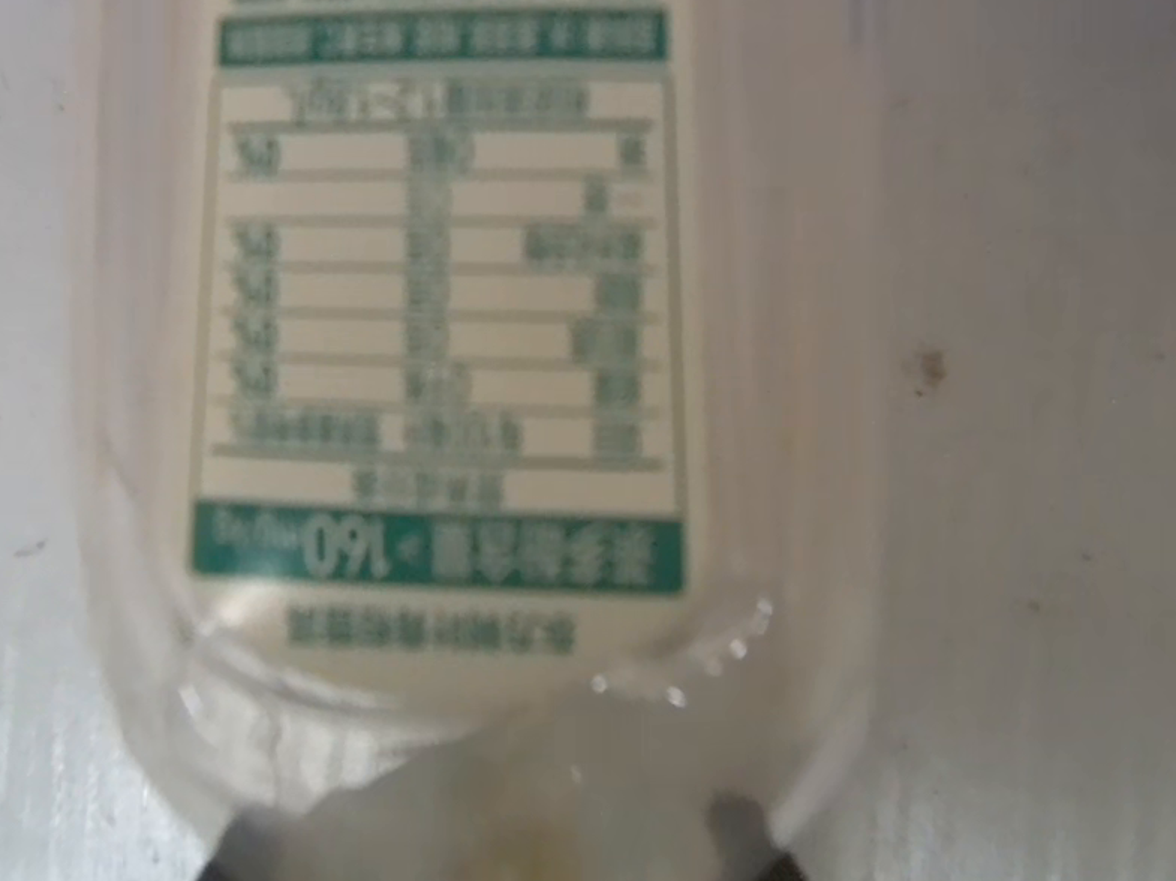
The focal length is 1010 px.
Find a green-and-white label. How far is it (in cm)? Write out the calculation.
Pixel: (444, 502)
Opposite edges: (208, 59), (686, 59)
Apparent size = 686 − 208 = 478 px
Actual size ≈ 3.4 cm
Depth = focal length × actual size ÷ apparent size = 1010 × 3.4 ÷ 478 = 7.2 cm
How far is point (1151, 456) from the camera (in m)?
0.12
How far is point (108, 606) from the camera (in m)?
0.13
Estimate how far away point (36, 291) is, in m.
0.13
